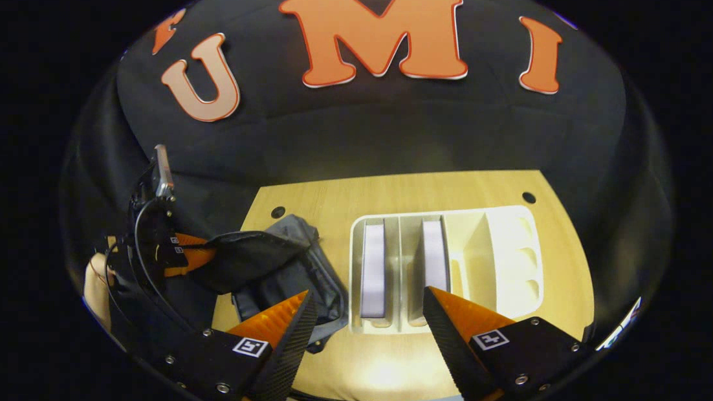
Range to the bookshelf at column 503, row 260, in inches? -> 11.0 in
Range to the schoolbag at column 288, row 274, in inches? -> 19.1 in
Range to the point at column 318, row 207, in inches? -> 26.7 in
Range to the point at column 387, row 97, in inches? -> 16.2 in
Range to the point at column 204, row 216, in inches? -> 32.3 in
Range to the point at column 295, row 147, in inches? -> 22.6 in
